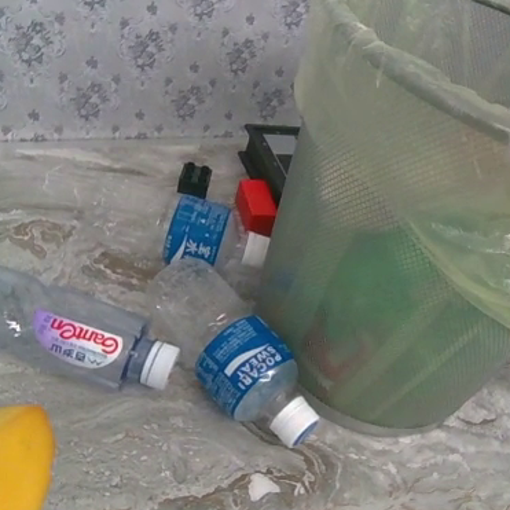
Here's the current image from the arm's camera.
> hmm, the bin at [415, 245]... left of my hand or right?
right
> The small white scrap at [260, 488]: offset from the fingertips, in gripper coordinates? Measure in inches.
1.5 left; 9.7 down; 7.4 forward
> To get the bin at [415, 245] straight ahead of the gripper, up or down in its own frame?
down
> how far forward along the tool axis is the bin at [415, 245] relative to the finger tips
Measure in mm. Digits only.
198
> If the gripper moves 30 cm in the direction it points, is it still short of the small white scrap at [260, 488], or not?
no
